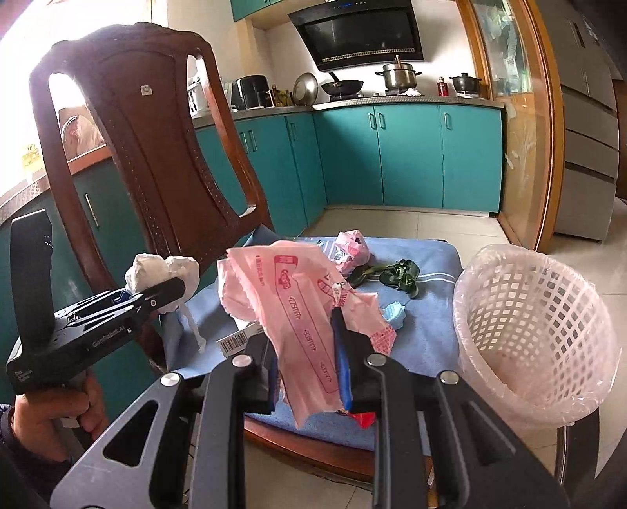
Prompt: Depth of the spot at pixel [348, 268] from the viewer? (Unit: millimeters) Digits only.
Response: 385

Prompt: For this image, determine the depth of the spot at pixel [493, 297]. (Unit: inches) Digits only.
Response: 12.0

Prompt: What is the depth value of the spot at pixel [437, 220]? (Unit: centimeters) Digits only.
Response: 139.7

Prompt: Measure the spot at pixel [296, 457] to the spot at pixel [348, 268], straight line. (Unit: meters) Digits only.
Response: 0.285

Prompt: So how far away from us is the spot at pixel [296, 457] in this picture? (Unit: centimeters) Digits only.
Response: 17.6

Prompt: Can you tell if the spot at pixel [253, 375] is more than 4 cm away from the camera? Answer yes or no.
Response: Yes

